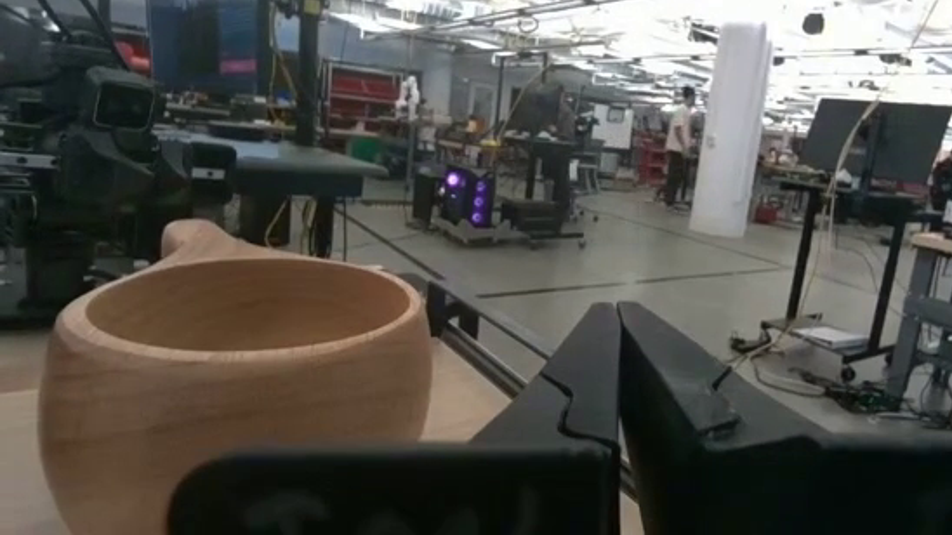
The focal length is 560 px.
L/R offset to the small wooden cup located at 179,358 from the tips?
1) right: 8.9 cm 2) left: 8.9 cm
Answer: 2
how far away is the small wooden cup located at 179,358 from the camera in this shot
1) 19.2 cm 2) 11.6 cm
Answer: 2
